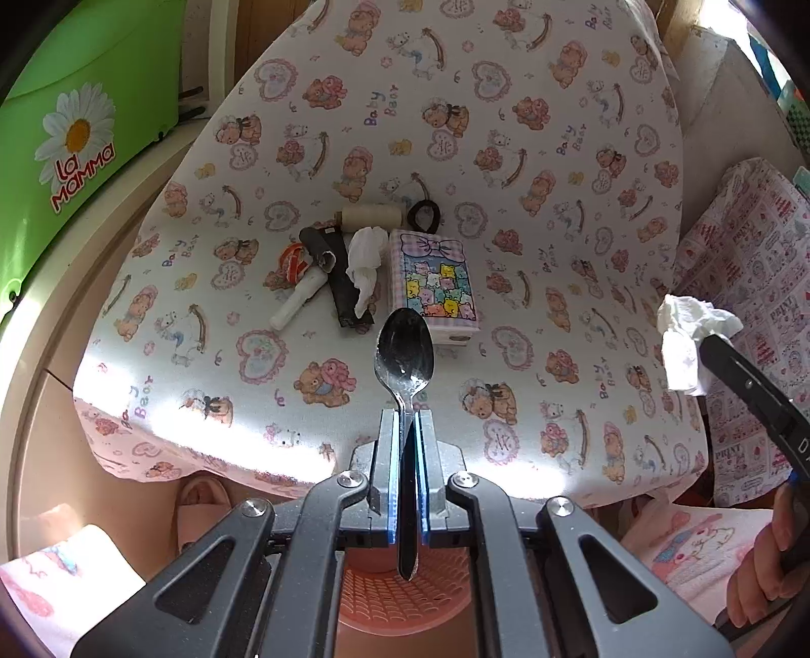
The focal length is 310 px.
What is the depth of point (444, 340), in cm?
19.3
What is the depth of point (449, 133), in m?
0.214
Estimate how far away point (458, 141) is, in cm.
21.9
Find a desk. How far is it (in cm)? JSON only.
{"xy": [506, 152], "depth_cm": 22.2}
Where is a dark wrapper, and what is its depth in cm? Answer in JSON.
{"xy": [349, 288], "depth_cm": 20.0}
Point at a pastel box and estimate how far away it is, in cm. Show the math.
Position in the image: (435, 283)
Endpoints: (388, 290), (470, 286)
Span in pixels = sqrt((470 - 388)**2 + (290 - 286)**2) = 82 px
True span ~ 5.2 cm
Depth = focal length * true span / span in pixels = 310 * 5.2 / 82 = 19.7 cm
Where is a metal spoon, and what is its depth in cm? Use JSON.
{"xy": [404, 354], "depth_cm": 13.1}
